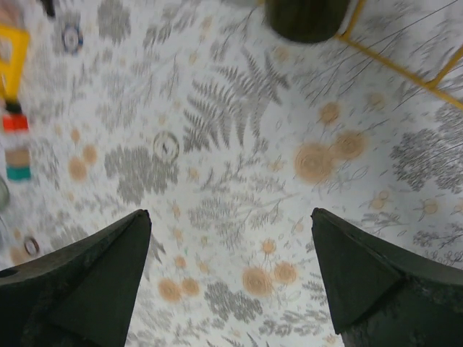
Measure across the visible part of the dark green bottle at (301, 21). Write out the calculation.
Actual size ≈ 6.6 cm
Edges: (268, 21), (341, 21)
Size in the image = 341 - 268 = 73 px
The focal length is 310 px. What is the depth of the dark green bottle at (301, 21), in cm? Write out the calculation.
Distance from the camera = focal length × actual size / size in the image = 310 × 6.6 / 73 = 28.0 cm
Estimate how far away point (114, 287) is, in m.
0.106
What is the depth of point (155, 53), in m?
0.391
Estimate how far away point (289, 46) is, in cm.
32.5
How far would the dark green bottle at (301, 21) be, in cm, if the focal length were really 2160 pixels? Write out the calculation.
Distance from the camera = focal length × actual size / size in the image = 2160 × 6.6 / 73 = 195.3 cm
